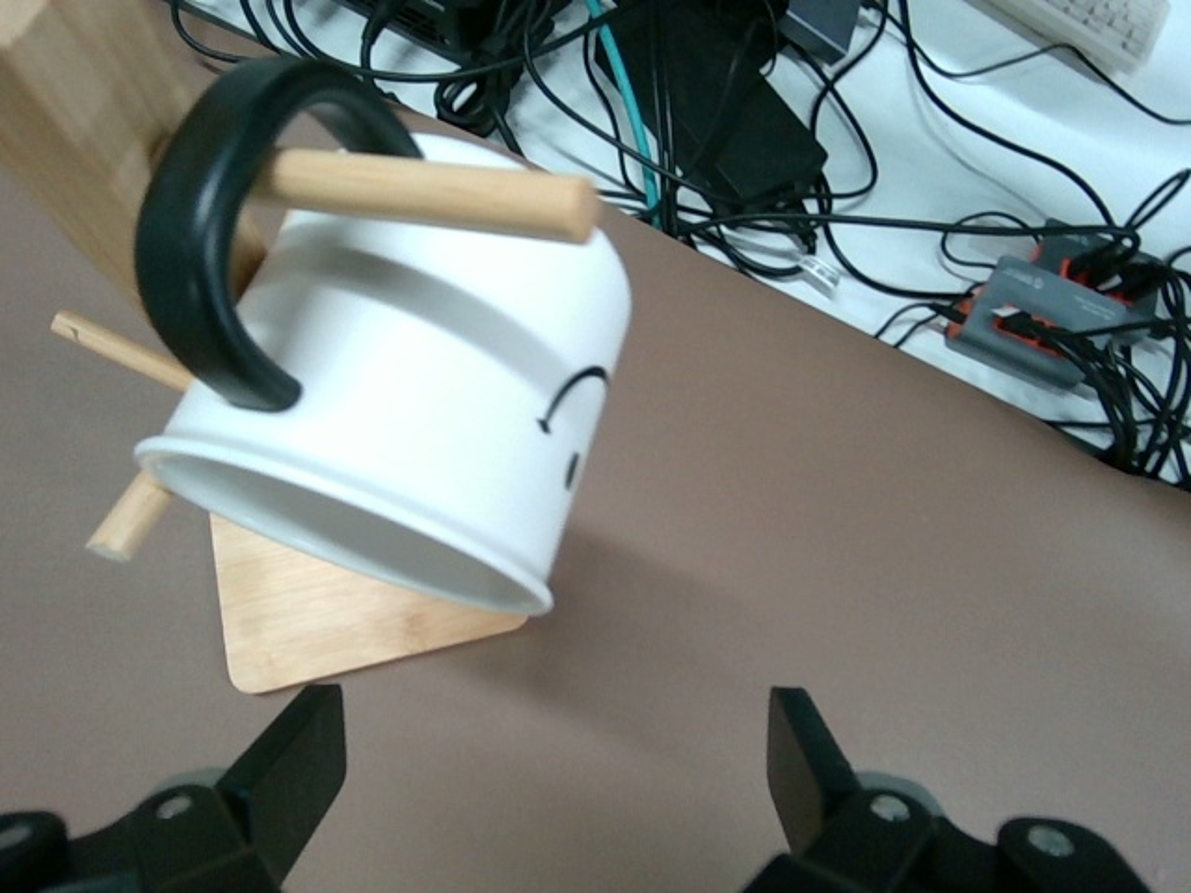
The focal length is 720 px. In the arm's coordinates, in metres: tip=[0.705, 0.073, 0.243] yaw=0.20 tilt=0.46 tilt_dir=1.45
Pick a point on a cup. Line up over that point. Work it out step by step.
Cup: pixel (395, 400)
Spot straight below the gripper: (517, 720)
Error right in the image ~ -0.034 m
Error up in the image ~ 0.057 m
Image right, in the arm's axes = (cos(yaw), sin(yaw)) = (cos(0.20), sin(0.20)) = (0.980, 0.199)
Image up, in the arm's axes = (-sin(yaw), cos(yaw)) = (-0.199, 0.980)
Move = error right * image right + error up * image up = -0.034 * (0.980, 0.199) + 0.057 * (-0.199, 0.980) = (-0.045, 0.049) m
Goal = tip + move = (0.705, 0.073) + (-0.045, 0.049) = (0.660, 0.122) m
Length of the move = sqrt((-0.045)**2 + 0.049**2) = 0.067 m
Lined up before moving (within 0.02 m)? 0.067 >= 0.02, so no
